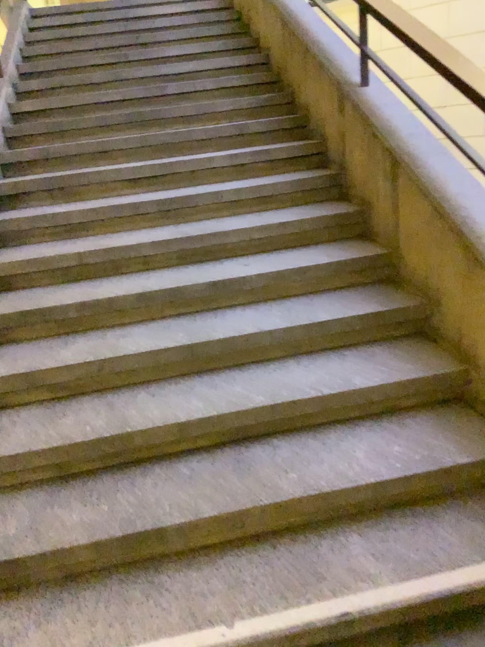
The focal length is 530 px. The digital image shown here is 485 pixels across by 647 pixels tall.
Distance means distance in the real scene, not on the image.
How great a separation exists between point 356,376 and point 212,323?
65cm

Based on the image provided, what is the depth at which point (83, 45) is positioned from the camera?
4574mm

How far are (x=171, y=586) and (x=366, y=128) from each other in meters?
2.10

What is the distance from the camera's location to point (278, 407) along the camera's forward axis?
6.38 feet

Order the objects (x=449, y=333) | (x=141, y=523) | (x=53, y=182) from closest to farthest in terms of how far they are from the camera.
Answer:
(x=141, y=523) < (x=449, y=333) < (x=53, y=182)

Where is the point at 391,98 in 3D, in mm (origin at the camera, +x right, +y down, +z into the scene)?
(737, -1068, 2625)

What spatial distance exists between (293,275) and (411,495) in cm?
111

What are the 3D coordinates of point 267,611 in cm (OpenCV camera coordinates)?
(7, 81, 146)

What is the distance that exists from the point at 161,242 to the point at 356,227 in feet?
3.25

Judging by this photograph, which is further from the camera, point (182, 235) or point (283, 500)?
point (182, 235)

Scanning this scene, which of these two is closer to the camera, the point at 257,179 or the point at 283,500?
the point at 283,500

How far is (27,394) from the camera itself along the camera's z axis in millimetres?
2119

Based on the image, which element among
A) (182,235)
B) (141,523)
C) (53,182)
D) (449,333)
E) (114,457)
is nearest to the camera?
(141,523)

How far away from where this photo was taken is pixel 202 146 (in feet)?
11.0

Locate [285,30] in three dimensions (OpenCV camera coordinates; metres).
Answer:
(0.29, -1.91, 3.57)

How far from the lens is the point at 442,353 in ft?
6.98

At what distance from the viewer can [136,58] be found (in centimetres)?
433

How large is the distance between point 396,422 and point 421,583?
0.62m

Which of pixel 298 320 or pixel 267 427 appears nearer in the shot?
pixel 267 427

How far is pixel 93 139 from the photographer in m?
3.49

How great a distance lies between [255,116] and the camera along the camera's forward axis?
11.8 ft

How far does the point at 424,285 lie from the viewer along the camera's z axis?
7.36 feet

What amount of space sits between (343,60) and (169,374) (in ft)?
6.48
